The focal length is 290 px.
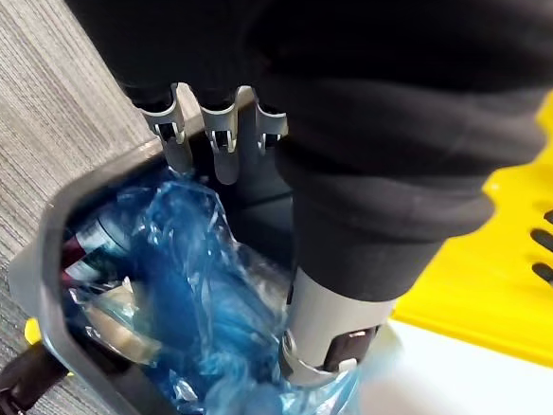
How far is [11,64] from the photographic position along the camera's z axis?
42.4 cm

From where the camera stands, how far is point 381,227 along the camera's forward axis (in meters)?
0.071

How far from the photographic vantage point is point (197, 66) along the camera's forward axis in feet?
0.265

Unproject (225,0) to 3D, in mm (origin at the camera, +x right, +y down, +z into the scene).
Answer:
(-10, -42, 60)

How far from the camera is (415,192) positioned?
67 mm

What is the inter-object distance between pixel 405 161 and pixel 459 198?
2.3 cm

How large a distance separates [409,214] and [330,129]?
2.9 centimetres

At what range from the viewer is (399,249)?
0.262ft

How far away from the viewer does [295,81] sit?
0.204 feet

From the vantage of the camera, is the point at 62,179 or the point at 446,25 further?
the point at 62,179

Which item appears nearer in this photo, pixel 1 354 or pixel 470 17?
pixel 470 17

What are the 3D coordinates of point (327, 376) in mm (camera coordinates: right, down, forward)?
(23, 78, 128)

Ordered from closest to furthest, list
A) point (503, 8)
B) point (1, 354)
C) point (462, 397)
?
point (503, 8) → point (1, 354) → point (462, 397)

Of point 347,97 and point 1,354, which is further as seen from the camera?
point 1,354

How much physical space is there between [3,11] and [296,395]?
2.069ft

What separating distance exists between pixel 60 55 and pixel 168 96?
1.611 ft

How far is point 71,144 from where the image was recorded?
460 millimetres

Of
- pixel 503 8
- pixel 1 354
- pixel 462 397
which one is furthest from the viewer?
pixel 462 397

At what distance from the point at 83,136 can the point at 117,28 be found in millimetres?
489

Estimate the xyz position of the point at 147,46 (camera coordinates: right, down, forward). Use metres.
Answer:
(-0.034, -0.042, 0.077)

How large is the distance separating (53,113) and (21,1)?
0.568ft

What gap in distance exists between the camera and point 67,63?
47.4 centimetres

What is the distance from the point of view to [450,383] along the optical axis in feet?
1.761
